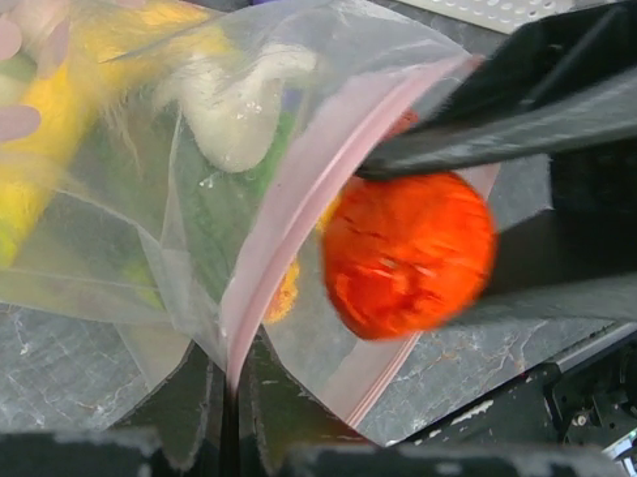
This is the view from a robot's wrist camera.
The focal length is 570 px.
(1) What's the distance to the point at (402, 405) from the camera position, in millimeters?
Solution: About 431 mm from the camera.
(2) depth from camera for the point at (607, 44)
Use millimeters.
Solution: Estimated at 154 mm.
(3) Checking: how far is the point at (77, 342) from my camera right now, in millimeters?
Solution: Its depth is about 333 mm.
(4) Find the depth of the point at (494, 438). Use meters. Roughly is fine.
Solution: 0.46 m or so.
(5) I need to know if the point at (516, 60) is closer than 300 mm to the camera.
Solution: yes
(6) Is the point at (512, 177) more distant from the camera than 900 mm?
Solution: no
